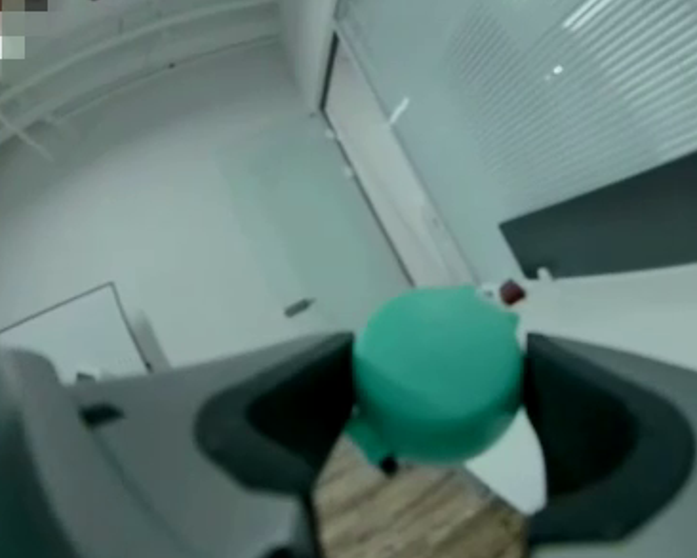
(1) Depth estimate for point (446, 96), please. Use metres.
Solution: Somewhere near 0.828 m.
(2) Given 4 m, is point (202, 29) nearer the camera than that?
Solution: Yes
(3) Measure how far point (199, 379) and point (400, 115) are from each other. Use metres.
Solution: 1.350 m
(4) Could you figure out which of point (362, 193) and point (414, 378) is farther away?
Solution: Point (362, 193) sits farther back.
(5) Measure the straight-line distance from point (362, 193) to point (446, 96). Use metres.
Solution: It's about 1.477 m.
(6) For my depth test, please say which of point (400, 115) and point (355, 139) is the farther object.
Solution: Point (355, 139), I'd say.
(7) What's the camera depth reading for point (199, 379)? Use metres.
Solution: About 0.065 m from the camera.
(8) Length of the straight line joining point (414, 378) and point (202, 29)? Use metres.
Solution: Best guess: 3.235 m.
